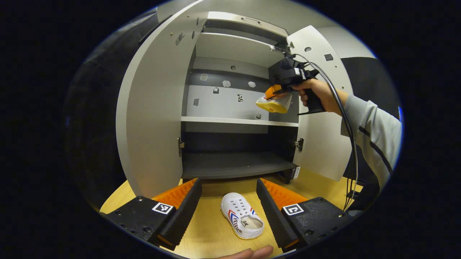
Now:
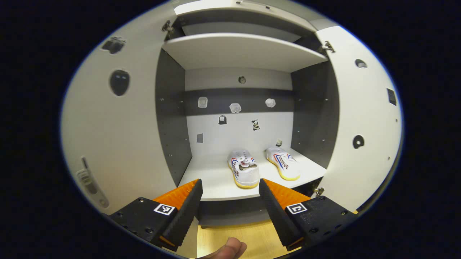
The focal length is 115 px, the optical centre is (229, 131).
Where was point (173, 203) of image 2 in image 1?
on the gripper
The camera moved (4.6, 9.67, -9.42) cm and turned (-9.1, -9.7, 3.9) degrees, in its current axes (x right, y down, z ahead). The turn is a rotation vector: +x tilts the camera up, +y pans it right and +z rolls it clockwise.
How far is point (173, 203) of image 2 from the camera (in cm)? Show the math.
In image 1: it moves with the camera, so can't triangulate
Depth by eye ≈ 7.7 cm
